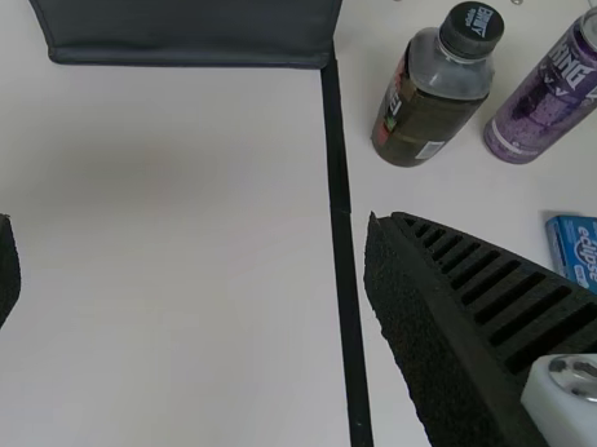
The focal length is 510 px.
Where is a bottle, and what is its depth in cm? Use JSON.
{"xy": [434, 87], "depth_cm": 38.6}
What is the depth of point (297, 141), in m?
0.503
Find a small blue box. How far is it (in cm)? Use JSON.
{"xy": [584, 257], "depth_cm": 43.6}
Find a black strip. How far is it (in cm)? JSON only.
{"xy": [343, 234], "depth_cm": 46.4}
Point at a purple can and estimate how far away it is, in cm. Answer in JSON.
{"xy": [564, 87], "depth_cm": 39.9}
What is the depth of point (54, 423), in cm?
39.5
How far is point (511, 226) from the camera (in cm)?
46.9
